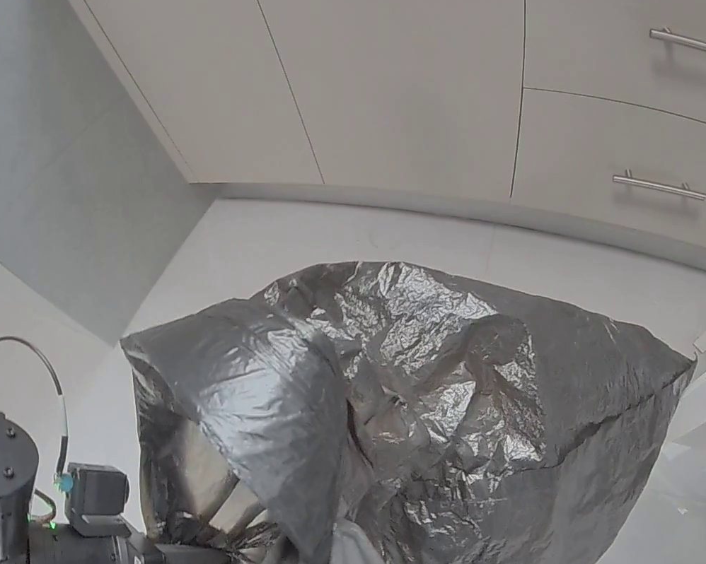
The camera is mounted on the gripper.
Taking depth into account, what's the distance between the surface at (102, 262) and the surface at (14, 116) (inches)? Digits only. 14.4
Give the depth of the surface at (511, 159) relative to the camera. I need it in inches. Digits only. 22.7
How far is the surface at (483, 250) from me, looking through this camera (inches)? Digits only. 29.0
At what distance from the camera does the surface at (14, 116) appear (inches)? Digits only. 19.2
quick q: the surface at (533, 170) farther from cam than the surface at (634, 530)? Yes.
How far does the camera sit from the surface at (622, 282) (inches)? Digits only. 24.8
